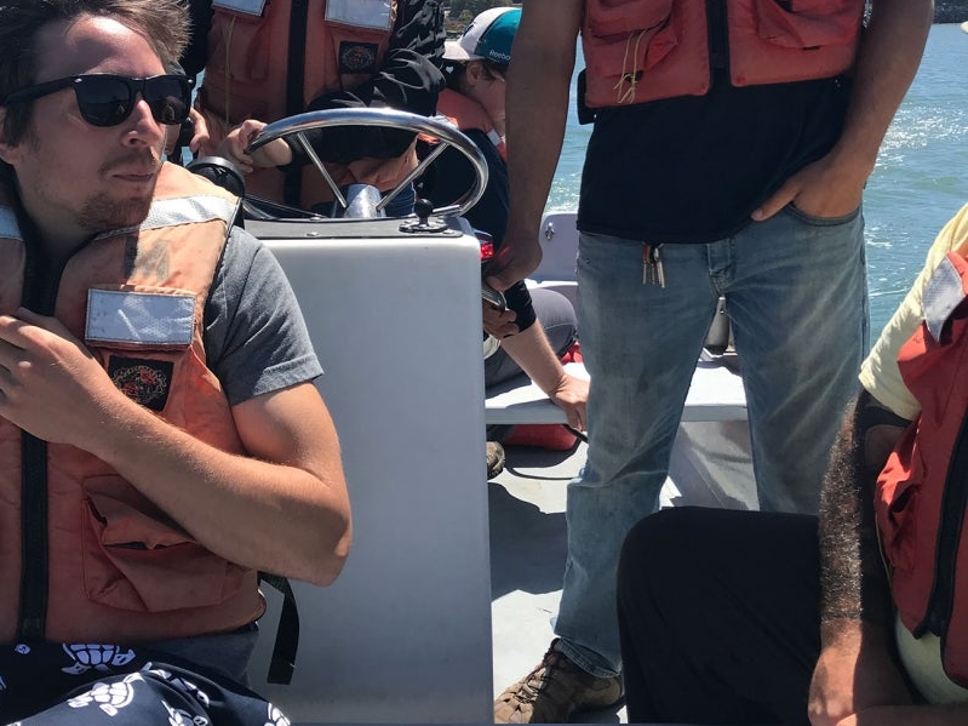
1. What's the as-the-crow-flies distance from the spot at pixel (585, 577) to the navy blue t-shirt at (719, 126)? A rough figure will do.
2 feet.
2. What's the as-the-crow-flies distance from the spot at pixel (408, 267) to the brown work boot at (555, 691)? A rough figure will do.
2 feet.
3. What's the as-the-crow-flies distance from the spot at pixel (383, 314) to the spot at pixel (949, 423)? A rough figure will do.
2 feet.
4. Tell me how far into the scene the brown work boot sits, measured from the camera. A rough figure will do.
7 feet.
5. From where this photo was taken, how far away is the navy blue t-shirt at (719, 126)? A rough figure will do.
7 feet.
